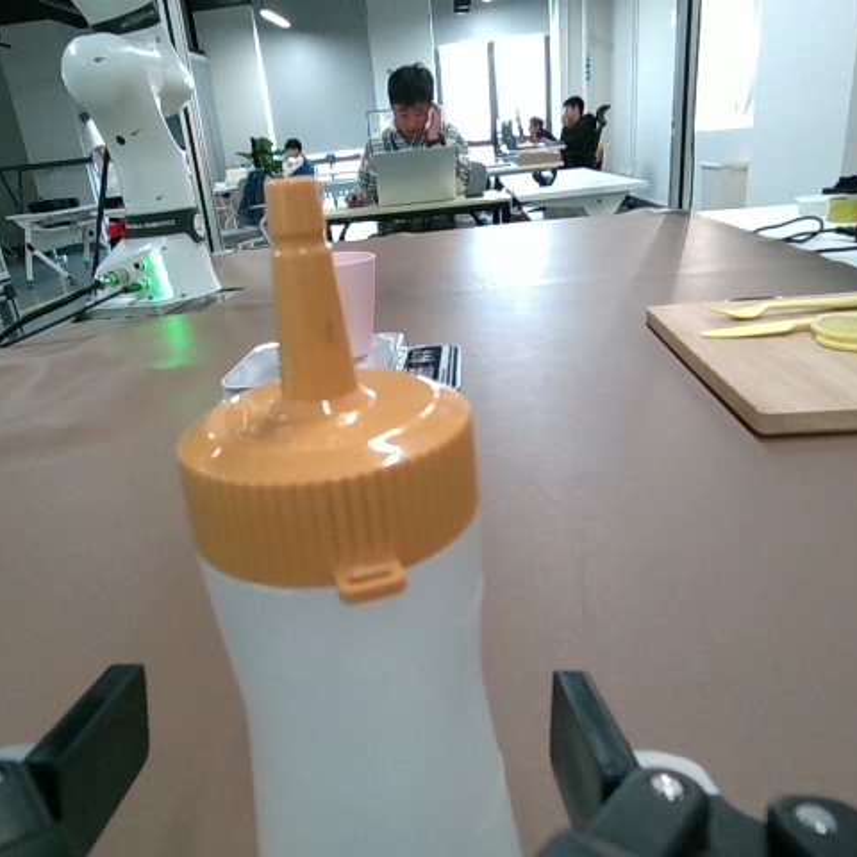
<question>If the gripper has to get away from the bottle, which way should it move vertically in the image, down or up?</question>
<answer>Down.</answer>
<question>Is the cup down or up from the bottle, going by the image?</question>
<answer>Up.</answer>
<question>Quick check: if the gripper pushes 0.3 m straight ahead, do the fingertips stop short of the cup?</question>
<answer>Yep.</answer>
